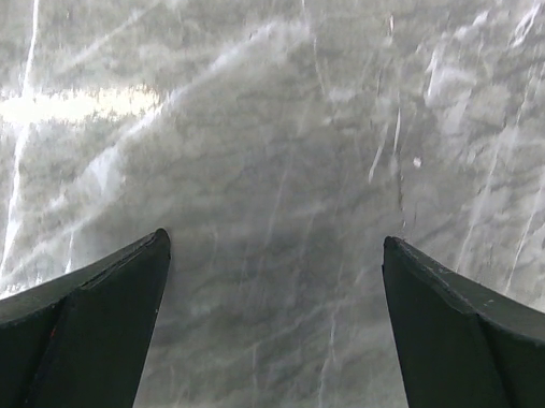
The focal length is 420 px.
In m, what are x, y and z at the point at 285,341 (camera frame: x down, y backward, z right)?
(0.055, -0.170, 0.005)

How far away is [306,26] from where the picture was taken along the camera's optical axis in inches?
6.12

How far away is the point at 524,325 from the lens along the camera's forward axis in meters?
0.071

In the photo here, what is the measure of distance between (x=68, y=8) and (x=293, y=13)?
77mm

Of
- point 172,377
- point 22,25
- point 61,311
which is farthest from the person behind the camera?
point 172,377

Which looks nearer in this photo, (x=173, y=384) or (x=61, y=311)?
(x=61, y=311)

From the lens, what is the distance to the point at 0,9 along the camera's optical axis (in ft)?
0.448

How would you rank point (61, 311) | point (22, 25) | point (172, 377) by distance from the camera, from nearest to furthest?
point (61, 311) < point (22, 25) < point (172, 377)

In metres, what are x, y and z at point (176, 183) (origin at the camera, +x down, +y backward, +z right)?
(-0.008, -0.154, -0.035)

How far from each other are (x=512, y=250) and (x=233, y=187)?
0.425ft

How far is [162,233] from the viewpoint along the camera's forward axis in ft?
0.492

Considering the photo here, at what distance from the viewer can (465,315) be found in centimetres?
7.9

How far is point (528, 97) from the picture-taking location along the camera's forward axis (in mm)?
178

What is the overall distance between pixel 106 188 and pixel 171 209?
0.076ft

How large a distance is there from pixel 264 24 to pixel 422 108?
0.235 feet

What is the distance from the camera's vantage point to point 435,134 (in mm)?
171

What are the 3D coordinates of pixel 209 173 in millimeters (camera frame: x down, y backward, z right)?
(-11, -156, -23)

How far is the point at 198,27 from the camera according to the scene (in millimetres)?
148

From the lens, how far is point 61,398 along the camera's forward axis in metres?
0.085

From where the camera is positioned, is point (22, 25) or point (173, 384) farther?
point (173, 384)

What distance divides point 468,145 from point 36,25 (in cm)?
16.8

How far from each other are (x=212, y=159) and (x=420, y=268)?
8.4cm

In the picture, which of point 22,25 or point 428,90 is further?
point 428,90
